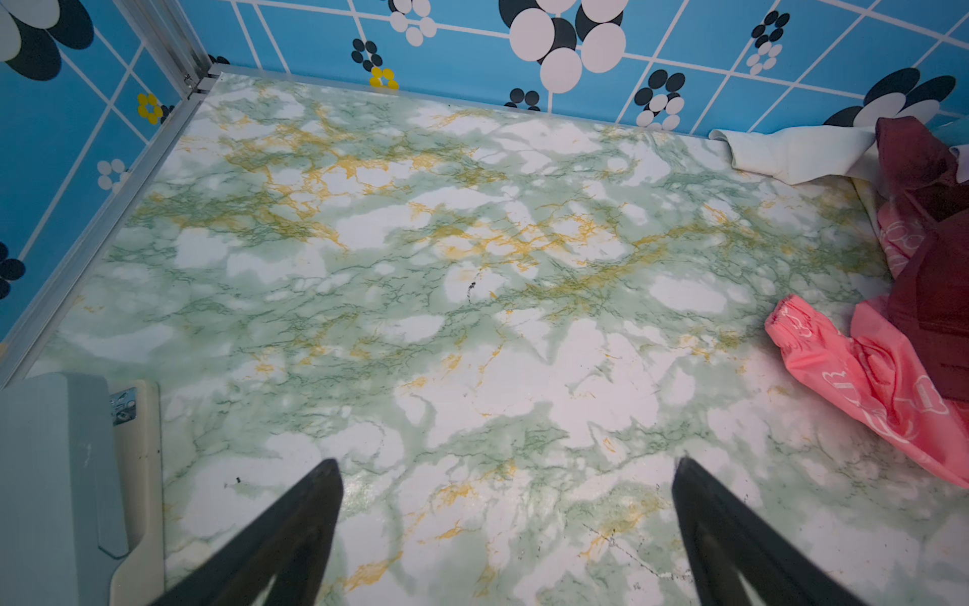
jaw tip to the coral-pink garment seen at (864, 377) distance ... 43.1 centimetres
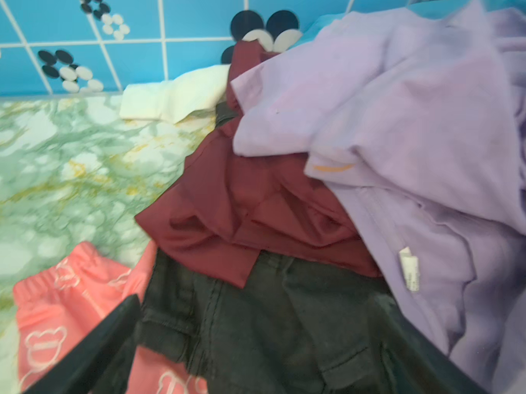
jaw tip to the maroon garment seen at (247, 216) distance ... 15.5 centimetres
